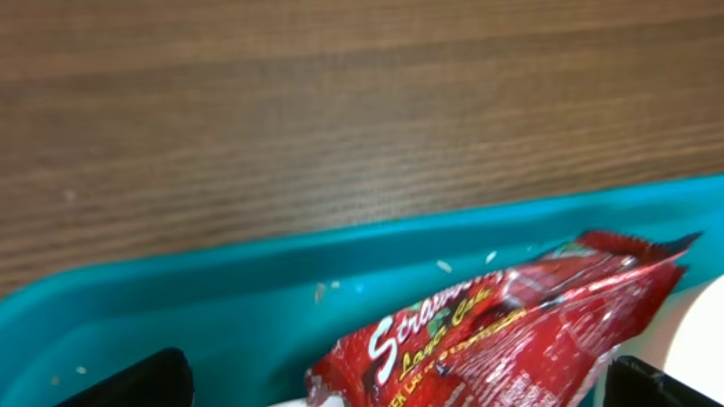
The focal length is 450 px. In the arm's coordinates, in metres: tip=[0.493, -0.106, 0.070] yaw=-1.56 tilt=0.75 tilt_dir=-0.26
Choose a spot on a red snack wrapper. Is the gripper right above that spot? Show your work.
Red snack wrapper: pixel (462, 378)
Going straight down, the gripper lands at: (373, 365)
Gap right in the image ≈ 0.026 m
Gap up in the image ≈ -0.003 m
Image right, in the arm's axes = (cos(yaw), sin(yaw)) = (cos(-1.56), sin(-1.56)) = (0.011, -1.000)
Image up, in the arm's axes = (-sin(yaw), cos(yaw)) = (1.000, 0.011)
Move = gap right * image right + gap up * image up = 0.026 * (0.011, -1.000) + (-0.003) * (1.000, 0.011) = (-0.003, -0.026) m
New position = tip + move = (0.493, -0.106) + (-0.003, -0.026) = (0.490, -0.132) m
Length of the move = sqrt((-0.003)^2 + (-0.026)^2) = 0.026 m
Lined up (within 0.02 m)? 0.026 >= 0.02, so no
